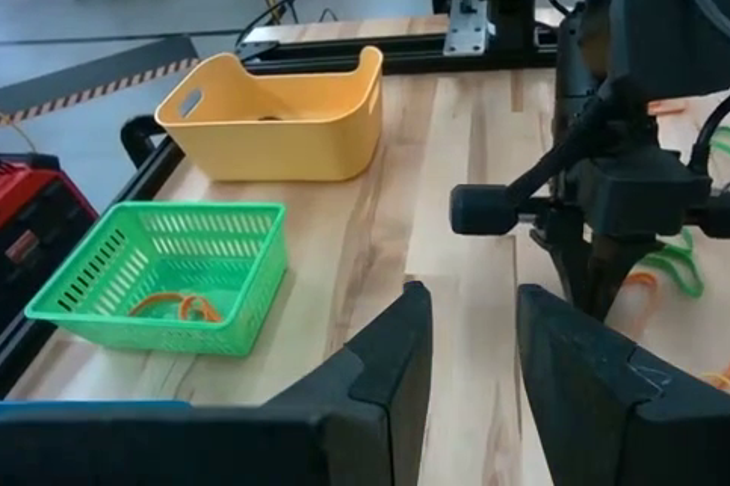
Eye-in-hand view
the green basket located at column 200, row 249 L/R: Left
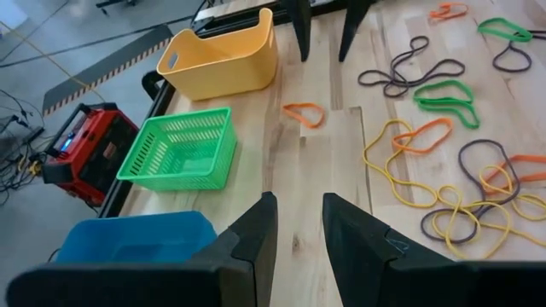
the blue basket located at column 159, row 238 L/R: Left
